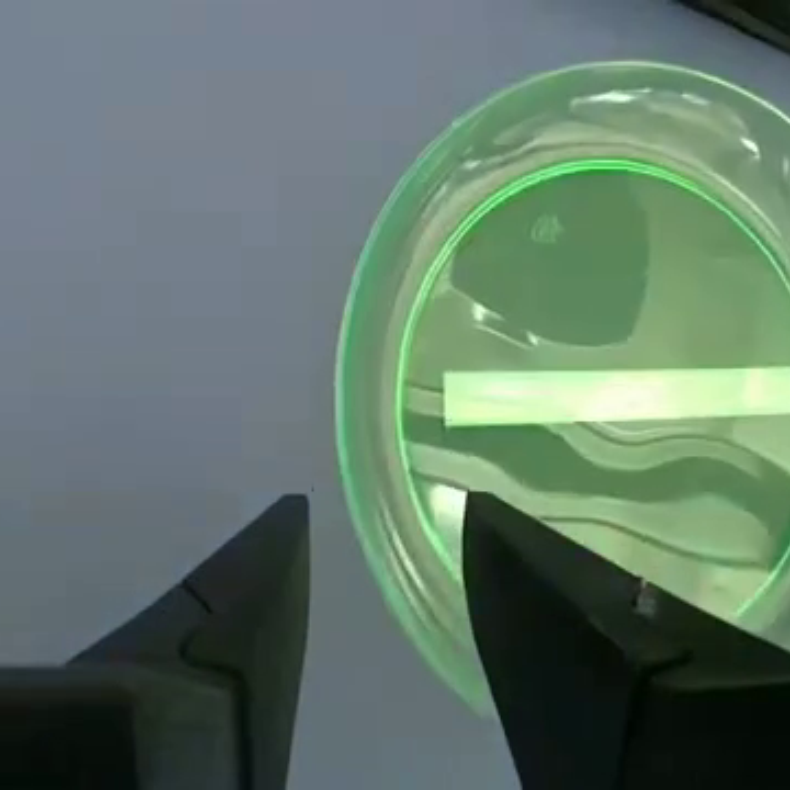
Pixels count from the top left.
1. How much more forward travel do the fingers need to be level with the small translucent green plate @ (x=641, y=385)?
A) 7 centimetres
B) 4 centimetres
A) 7 centimetres
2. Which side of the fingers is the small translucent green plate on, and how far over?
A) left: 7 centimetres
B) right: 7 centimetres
B) right: 7 centimetres
